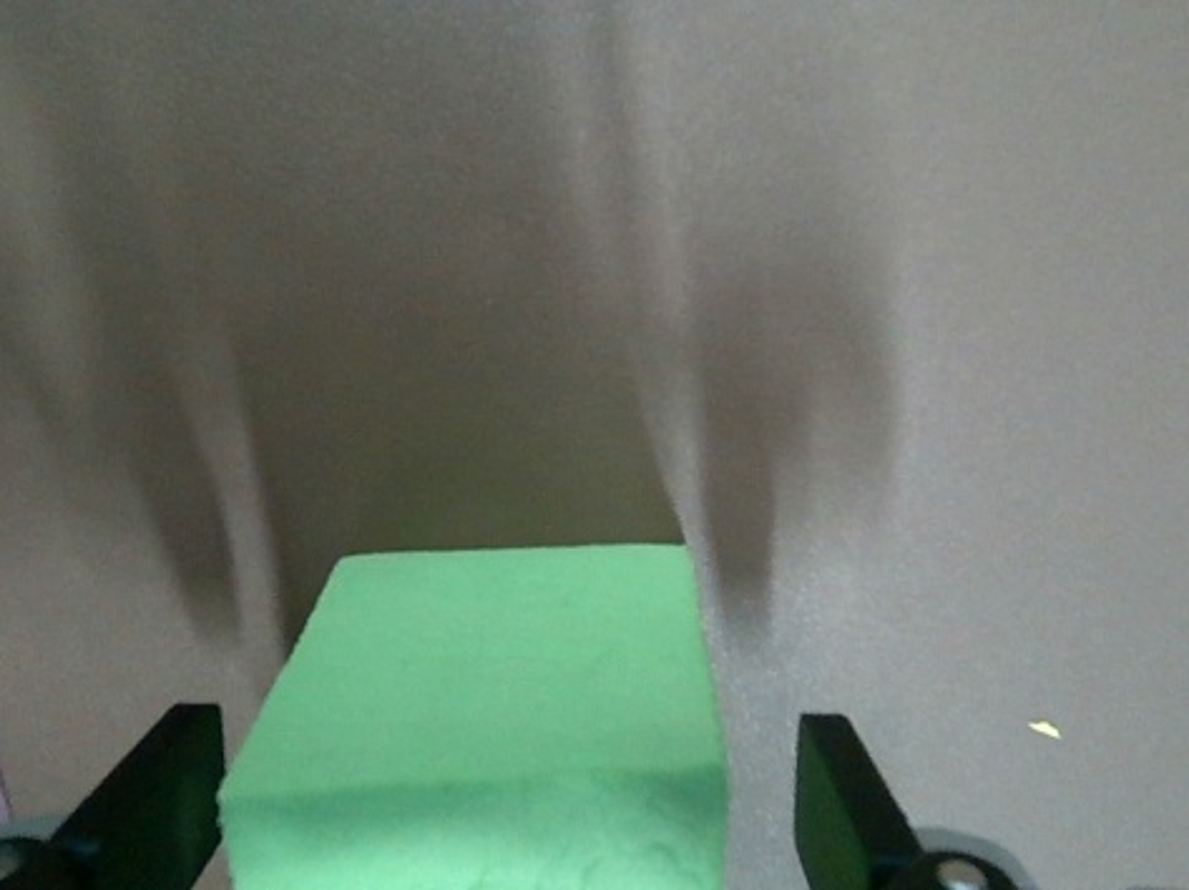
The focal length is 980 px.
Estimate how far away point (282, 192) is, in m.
0.149
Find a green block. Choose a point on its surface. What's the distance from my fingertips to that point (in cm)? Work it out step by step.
Where the fingertips would meet: pixel (512, 763), depth ≈ 16.4 cm
Green block: pixel (473, 798), depth ≈ 10.9 cm
Forward = object depth − fingertip depth = 10.9 − 16.4 = -5.5 cm
Right of the fingertips ≈ -0.1 cm
Down from the fingertips ≈ -1.7 cm
Straight-line distance = √(forward² + right² + down²) = √((-5.5)² + (-0.1)² + (-1.7)²) = 5.8 cm
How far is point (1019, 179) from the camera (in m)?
0.149
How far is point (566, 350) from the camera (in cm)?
15.6
